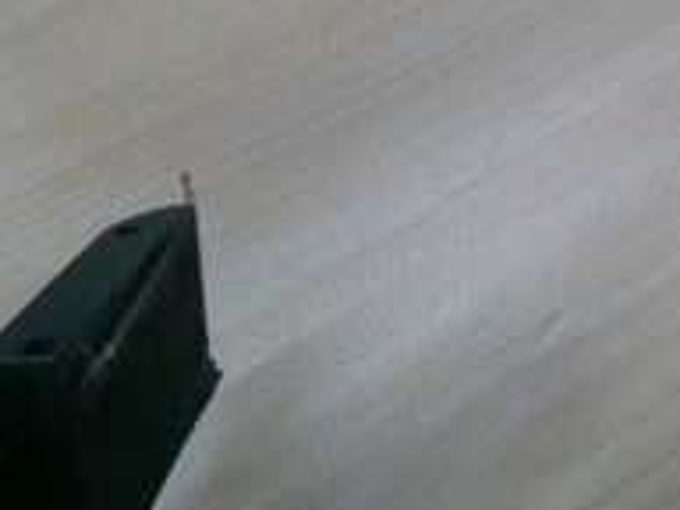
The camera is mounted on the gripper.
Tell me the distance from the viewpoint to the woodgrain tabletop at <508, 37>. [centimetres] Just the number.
15.1
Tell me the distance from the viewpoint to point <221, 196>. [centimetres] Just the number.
13.8
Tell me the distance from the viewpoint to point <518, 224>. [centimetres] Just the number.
13.4
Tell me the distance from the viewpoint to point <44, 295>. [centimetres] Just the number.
7.6
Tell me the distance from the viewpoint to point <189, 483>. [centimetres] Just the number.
11.8
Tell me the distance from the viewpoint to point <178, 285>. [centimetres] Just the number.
8.7
